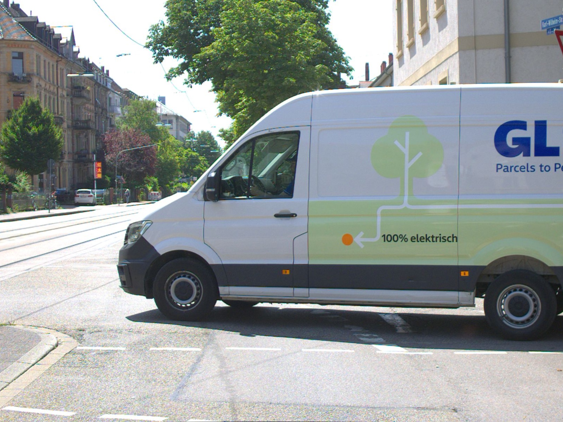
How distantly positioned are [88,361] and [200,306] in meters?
2.69

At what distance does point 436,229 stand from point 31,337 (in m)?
4.15

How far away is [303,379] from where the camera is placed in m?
9.55

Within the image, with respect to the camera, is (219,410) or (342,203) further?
(342,203)

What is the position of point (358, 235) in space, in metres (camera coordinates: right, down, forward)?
(0.79, 0.25, 12.46)

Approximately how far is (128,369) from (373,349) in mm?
2554

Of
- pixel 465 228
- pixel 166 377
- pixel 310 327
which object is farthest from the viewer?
pixel 310 327

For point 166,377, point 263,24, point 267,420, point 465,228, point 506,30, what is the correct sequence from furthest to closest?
1. point 263,24
2. point 506,30
3. point 465,228
4. point 166,377
5. point 267,420

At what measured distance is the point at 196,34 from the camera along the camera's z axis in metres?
60.3

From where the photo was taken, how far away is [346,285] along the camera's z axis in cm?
1256

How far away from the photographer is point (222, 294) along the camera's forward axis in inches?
515

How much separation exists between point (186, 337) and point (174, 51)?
49.6 metres

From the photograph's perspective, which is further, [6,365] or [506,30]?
[506,30]

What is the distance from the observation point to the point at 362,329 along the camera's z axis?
12864 mm

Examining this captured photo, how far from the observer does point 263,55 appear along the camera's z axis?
2053 inches

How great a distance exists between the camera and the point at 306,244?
1272 cm

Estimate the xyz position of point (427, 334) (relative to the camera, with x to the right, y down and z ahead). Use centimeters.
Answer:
(153, 128, 1268)

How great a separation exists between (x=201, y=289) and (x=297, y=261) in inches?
45.3

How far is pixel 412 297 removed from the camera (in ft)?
40.4

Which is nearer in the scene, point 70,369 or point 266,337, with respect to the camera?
point 70,369

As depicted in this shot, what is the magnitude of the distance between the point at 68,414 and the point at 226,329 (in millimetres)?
4584

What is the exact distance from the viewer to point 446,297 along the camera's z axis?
12.2m

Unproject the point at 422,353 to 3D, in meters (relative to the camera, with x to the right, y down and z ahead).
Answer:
(1.32, 1.33, 11.37)
